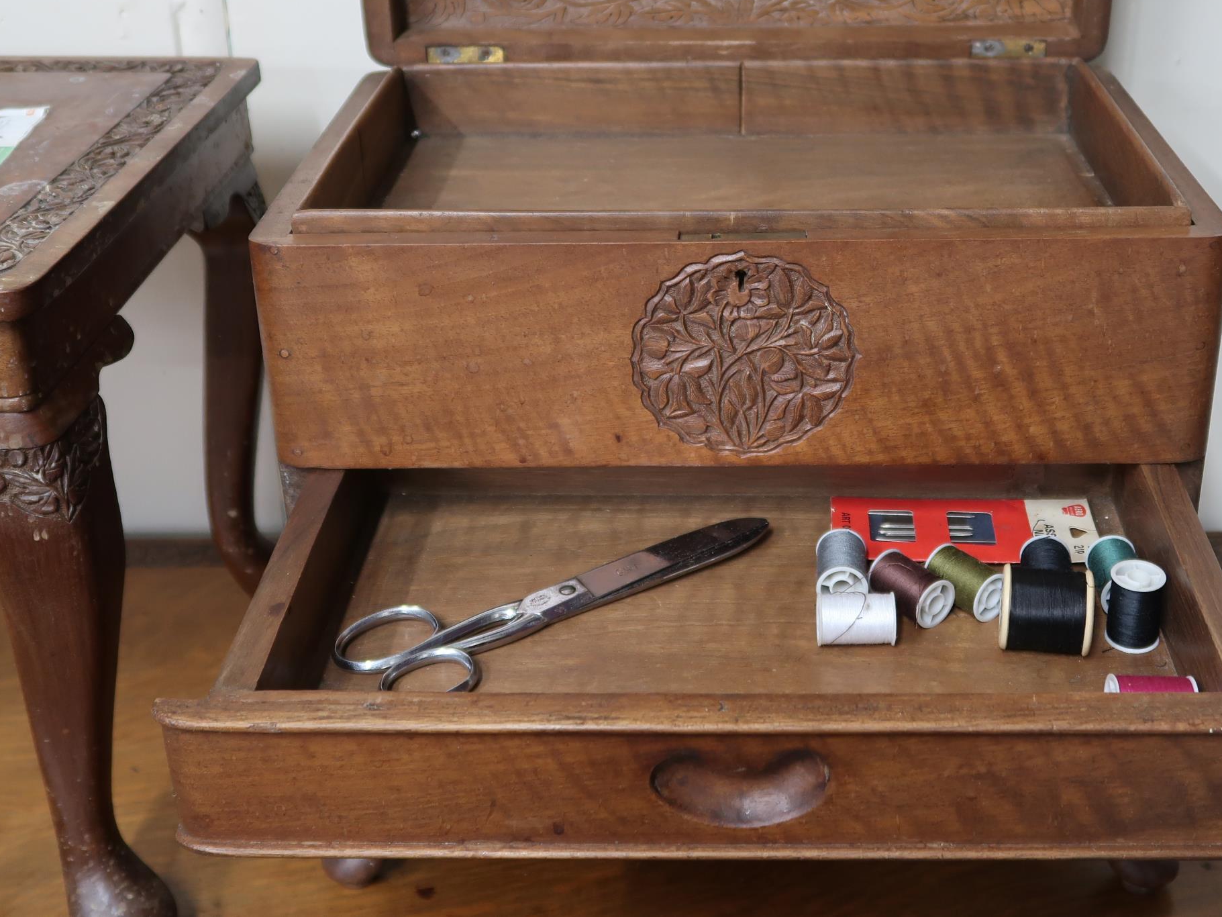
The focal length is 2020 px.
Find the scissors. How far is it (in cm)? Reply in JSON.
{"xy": [545, 602], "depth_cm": 82.4}
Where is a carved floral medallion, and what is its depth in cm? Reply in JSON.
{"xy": [743, 354], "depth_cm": 82.4}
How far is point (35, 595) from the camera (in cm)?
82.1
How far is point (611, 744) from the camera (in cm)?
71.1
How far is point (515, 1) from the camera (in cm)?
101.2
